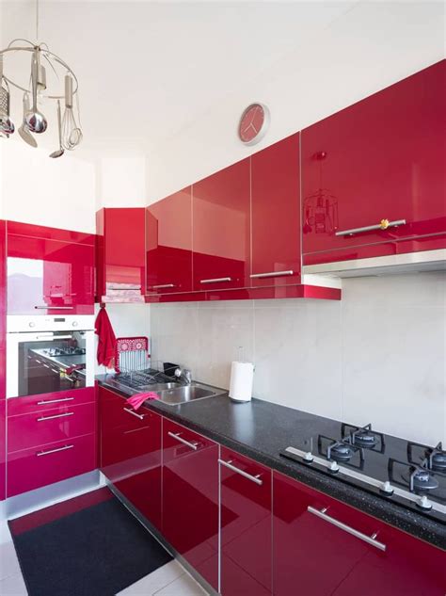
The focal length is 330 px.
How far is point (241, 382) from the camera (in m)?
1.95
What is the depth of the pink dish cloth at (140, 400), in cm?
199.7
